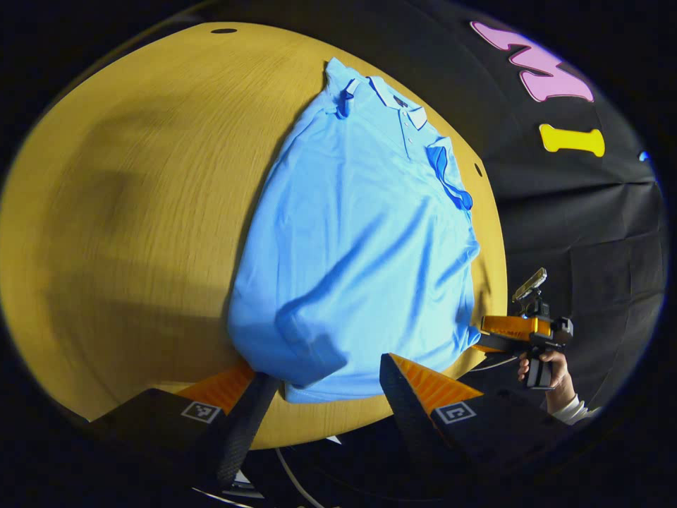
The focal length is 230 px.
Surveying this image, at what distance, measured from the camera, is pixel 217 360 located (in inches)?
4.41

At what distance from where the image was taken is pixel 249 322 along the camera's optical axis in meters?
0.12

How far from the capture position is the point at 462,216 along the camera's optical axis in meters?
0.37

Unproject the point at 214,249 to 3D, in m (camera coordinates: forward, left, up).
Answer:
(0.126, 0.077, 0.004)

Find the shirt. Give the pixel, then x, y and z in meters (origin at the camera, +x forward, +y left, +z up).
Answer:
[358, 247], at (0.192, -0.017, 0.007)

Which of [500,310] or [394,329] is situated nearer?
[394,329]

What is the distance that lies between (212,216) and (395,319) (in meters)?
0.19

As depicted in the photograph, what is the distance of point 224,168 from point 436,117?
0.61 meters

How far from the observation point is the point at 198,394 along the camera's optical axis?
7.0 centimetres

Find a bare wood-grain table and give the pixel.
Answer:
[126,212]

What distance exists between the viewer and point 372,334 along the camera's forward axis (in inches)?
7.22

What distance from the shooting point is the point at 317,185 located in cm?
18.0

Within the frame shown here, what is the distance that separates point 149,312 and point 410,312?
23.0 centimetres

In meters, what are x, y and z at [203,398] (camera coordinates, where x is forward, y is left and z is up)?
(0.067, 0.060, -0.074)

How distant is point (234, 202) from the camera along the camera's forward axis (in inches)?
5.48

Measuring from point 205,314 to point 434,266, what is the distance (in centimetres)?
25.0

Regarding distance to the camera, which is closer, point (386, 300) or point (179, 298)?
point (179, 298)

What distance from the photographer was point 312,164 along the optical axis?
181mm

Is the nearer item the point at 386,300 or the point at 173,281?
the point at 173,281
